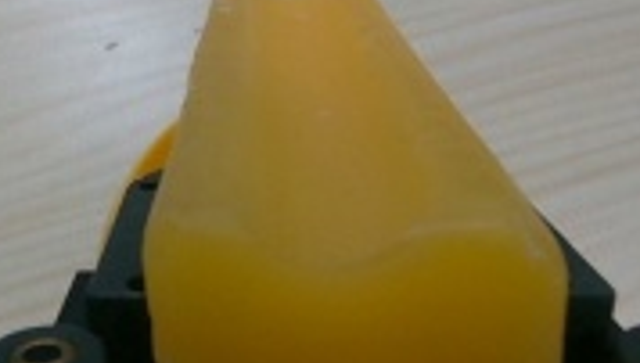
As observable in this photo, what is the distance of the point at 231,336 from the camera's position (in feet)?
0.215

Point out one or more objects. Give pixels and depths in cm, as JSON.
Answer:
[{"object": "toy", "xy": [354, 350], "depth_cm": 6.5}]

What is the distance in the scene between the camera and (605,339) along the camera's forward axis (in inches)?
3.11

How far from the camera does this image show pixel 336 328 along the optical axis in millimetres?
65

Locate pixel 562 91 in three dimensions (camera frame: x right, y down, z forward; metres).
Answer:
(0.076, -0.028, 0.253)

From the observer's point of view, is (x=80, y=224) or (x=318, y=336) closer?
(x=318, y=336)

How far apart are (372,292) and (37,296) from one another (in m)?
0.152

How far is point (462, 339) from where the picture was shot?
0.067 meters

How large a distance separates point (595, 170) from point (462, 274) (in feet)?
0.584

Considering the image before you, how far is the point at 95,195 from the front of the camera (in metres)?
0.217

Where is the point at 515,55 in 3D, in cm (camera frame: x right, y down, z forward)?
(6.4, -4.2, 26.5)

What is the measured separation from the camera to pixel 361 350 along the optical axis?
65mm

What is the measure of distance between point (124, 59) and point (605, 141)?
15.4 centimetres

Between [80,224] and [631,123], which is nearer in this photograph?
[80,224]

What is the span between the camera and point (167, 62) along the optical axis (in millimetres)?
256

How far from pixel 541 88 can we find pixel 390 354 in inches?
8.03

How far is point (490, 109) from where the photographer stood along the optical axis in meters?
0.247
